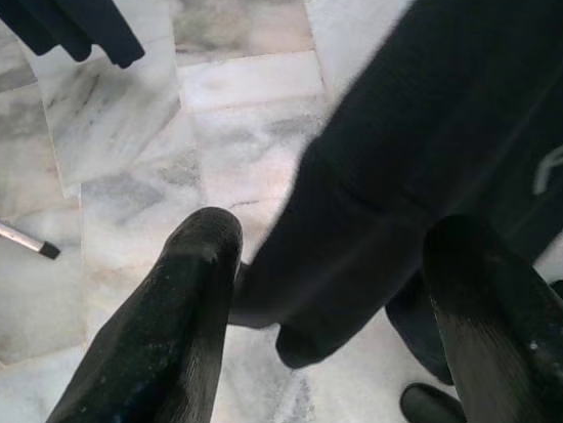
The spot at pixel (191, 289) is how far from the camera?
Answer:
6.6 centimeters
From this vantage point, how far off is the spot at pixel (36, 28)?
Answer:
77.3 centimeters
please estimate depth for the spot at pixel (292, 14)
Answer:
88.9 centimeters
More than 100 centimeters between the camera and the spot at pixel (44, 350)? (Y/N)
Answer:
N
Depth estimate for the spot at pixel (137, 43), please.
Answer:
79.4 centimeters
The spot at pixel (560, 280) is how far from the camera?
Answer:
61.8 centimeters
